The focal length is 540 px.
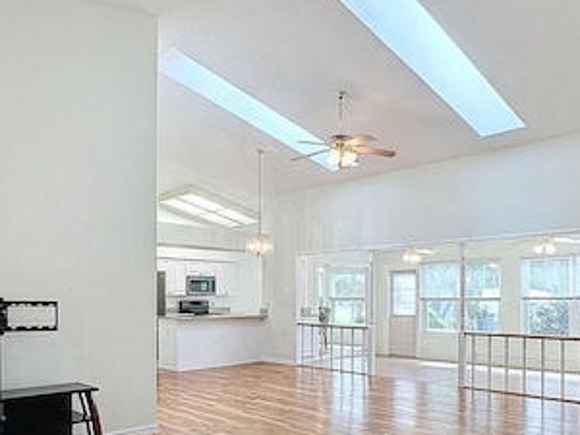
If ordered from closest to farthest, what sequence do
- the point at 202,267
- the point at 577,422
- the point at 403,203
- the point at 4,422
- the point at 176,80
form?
1. the point at 4,422
2. the point at 577,422
3. the point at 176,80
4. the point at 403,203
5. the point at 202,267

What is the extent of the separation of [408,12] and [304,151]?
3.03 meters

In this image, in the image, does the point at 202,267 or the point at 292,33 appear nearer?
the point at 292,33

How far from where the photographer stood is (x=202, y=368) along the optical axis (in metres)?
9.09

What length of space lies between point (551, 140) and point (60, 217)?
5.59 meters

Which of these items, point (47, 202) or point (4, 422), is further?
point (47, 202)

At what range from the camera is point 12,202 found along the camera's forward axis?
4.06 metres

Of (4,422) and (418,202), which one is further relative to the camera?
(418,202)

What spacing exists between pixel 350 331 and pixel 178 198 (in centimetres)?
436

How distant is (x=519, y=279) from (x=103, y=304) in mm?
7637

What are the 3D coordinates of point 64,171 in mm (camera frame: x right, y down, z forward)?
(-1764, -330, 4341)

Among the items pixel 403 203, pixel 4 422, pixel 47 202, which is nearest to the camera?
pixel 4 422

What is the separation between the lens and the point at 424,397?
6492 millimetres

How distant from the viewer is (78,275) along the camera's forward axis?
430 centimetres

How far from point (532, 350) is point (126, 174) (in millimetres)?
7924

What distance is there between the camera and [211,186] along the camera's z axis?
33.5 feet

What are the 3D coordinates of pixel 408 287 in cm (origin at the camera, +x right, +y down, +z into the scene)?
(260, 158, 1161)

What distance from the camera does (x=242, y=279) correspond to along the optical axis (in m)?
11.7

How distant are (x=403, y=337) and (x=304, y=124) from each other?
617cm

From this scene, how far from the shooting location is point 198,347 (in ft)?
30.1

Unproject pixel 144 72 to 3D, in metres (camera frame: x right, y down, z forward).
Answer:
(-1.25, -1.20, 4.87)

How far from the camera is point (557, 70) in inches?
212

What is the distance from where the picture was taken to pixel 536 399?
20.8 feet
